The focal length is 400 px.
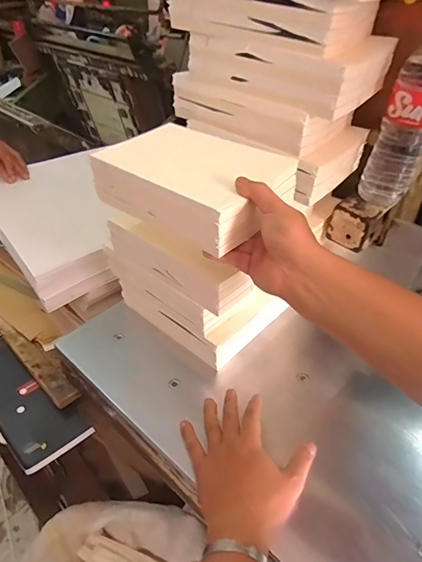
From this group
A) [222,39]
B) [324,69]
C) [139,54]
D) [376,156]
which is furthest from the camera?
[139,54]

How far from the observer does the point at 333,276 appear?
1.193ft

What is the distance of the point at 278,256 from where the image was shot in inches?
15.34

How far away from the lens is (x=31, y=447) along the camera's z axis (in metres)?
0.611

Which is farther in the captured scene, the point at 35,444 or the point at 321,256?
the point at 35,444

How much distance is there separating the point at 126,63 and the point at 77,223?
2.297ft

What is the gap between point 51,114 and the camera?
64.95 inches

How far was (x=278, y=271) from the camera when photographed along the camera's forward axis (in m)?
0.390

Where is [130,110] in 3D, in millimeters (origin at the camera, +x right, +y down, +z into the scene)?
(-283, -597, 1376)

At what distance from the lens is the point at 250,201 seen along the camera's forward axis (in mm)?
427

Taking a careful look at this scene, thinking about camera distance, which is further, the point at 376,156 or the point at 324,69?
the point at 376,156

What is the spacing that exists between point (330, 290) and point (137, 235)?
0.283 metres

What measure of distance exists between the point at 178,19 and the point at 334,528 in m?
0.802

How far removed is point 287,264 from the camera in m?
0.383

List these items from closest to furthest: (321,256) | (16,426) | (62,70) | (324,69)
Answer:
(321,256) < (324,69) < (16,426) < (62,70)

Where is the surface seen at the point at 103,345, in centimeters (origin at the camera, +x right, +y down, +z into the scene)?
(-17.1, 10.3, 62.6)

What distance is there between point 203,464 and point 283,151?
0.399 meters

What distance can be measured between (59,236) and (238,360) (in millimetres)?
422

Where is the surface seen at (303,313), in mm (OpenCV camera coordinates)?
(90, 32, 392)

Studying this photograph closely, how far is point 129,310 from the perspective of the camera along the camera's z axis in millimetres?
686

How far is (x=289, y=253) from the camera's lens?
0.381 m

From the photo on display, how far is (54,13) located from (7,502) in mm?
1625
